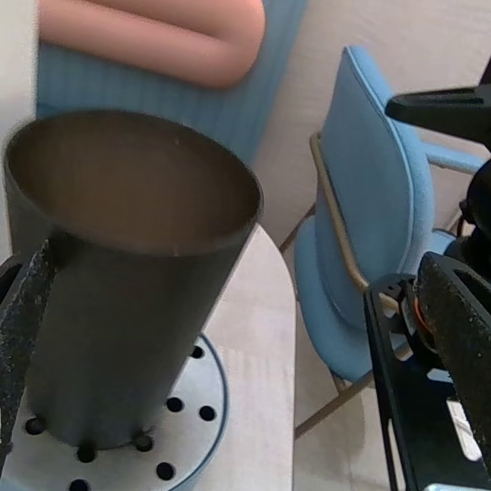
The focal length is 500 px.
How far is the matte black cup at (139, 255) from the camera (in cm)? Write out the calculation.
True size ≈ 11.7 cm
Edge pixels: (124, 112), (157, 417)
Size in the image = √((157 - 124)² + (417 - 112)²) = 307 px
Distance = focal length · true size / size in the image = 500 · 11.7 / 307 = 19.1 cm
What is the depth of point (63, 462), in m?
0.192
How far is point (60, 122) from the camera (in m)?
0.159
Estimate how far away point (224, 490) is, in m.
0.253
